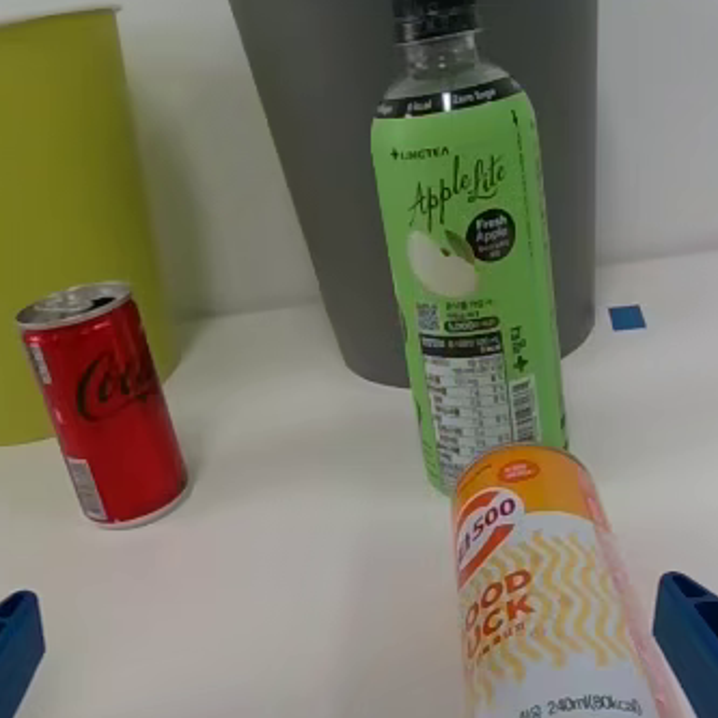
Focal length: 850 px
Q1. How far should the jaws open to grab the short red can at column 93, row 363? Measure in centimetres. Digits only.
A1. 4.9

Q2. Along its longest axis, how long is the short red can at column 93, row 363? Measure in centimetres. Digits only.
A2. 11.2

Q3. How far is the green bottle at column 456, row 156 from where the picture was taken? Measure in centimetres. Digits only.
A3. 29.8

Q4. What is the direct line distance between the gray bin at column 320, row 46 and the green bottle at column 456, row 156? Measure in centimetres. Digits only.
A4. 13.2

